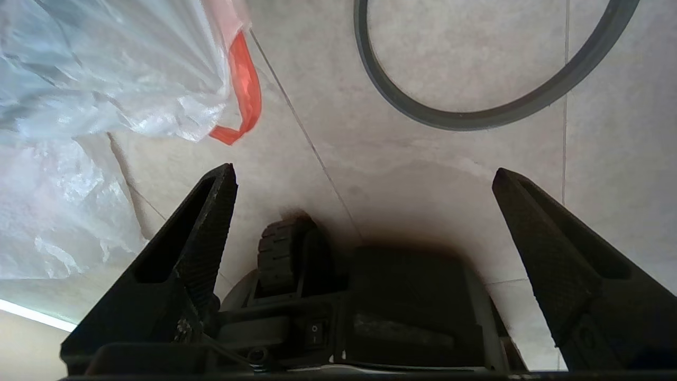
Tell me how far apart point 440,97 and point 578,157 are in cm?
20.5

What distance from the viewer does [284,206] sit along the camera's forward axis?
0.53m

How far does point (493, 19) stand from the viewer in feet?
1.10

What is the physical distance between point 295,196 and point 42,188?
33.8 cm

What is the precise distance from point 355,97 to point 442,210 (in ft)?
0.74

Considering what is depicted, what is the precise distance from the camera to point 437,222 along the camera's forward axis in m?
0.53

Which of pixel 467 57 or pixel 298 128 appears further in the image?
pixel 298 128

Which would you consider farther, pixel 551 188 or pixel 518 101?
pixel 551 188

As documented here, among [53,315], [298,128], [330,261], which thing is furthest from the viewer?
[53,315]

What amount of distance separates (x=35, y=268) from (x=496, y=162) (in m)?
0.69

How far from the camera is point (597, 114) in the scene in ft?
1.28

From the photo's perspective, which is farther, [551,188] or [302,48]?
[551,188]

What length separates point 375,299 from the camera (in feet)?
1.24

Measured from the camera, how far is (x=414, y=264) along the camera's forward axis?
0.52 m

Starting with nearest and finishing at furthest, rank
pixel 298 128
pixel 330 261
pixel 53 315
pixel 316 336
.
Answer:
pixel 316 336 < pixel 298 128 < pixel 330 261 < pixel 53 315

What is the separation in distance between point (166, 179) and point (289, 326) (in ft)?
0.99

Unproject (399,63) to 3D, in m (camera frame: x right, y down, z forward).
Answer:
(0.069, -0.140, 0.372)

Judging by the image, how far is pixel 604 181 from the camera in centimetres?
45.1

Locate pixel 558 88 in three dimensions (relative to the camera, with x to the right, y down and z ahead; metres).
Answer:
(0.244, -0.114, 0.369)

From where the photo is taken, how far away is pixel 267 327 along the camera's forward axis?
1.215 ft

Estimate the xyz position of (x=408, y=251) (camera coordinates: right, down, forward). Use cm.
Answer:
(12.2, 10.2, 58.3)

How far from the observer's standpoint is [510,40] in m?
0.35

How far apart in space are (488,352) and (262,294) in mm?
290
